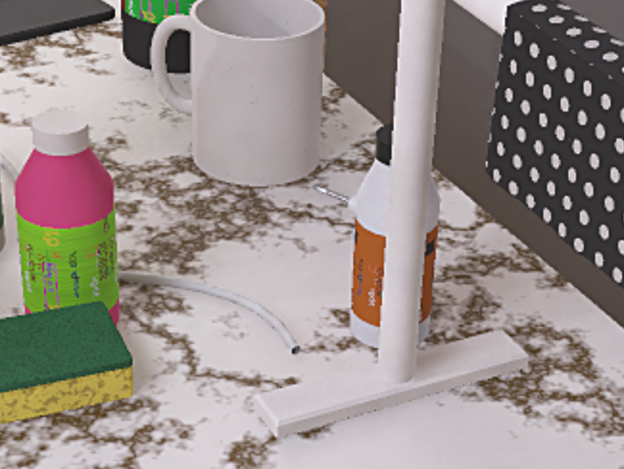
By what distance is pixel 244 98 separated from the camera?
3.349 ft

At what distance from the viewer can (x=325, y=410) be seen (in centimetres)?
82.0

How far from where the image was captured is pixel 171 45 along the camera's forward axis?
1.19 meters

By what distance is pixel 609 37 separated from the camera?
24.42 inches

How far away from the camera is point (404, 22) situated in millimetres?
737

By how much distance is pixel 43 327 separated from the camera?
2.796 feet

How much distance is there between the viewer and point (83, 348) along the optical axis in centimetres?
83.6

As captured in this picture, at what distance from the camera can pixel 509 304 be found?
0.94 metres

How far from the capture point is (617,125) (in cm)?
58.9
